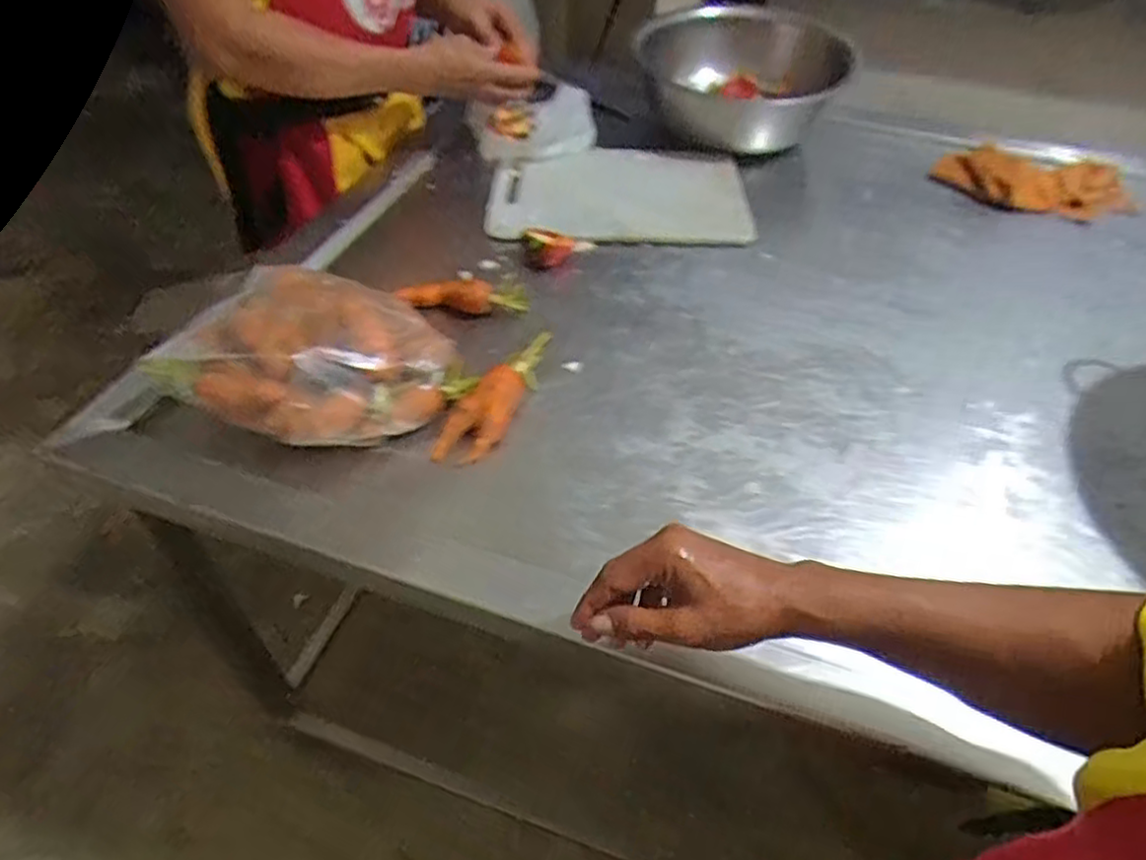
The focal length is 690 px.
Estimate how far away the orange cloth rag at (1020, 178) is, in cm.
98.8
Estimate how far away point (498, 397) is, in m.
0.65
